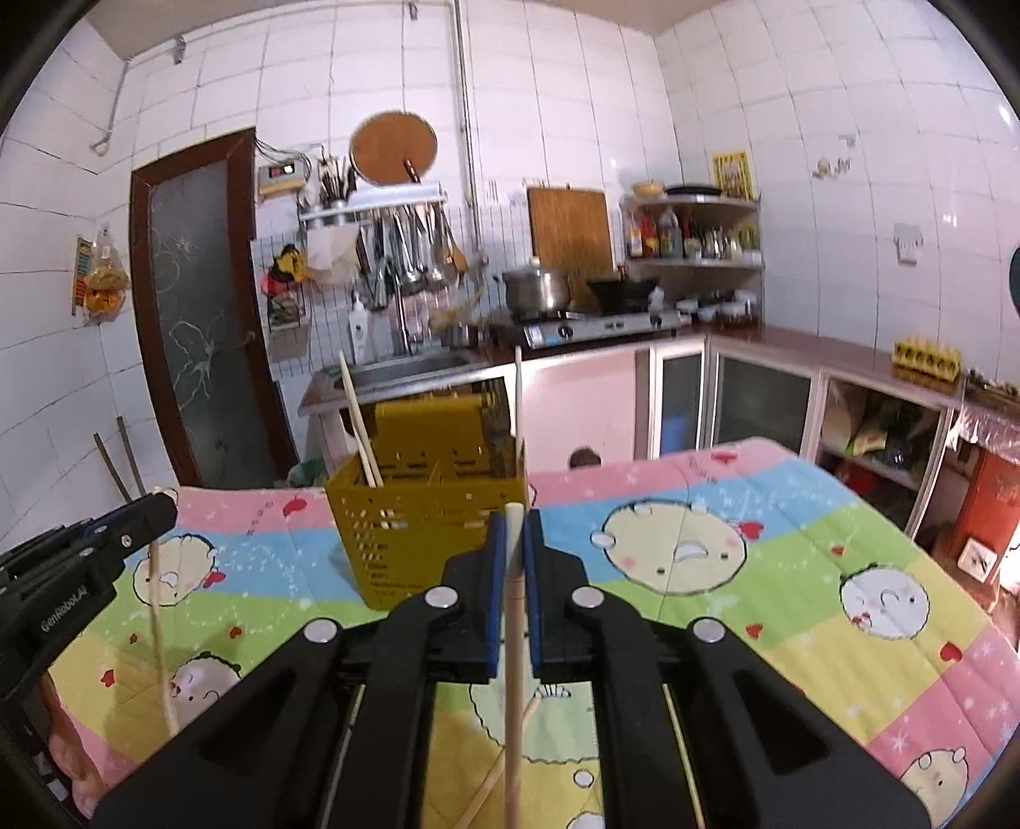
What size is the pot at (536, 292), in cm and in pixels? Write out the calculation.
Real size ≈ 23.3 cm
Opposite edges: (506, 294), (567, 279)
Size in the image = sqrt((567 - 506)^2 + (294 - 279)^2) = 63 px
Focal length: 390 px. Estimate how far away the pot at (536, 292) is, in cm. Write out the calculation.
Distance from the camera = focal length * real size / size in the image = 390 * 23.3 / 63 = 144.2 cm
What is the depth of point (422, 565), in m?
0.290
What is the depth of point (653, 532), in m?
0.369
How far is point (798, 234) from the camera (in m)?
1.369
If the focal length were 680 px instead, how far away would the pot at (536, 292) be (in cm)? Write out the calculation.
Distance from the camera = focal length * real size / size in the image = 680 * 23.3 / 63 = 251.5 cm
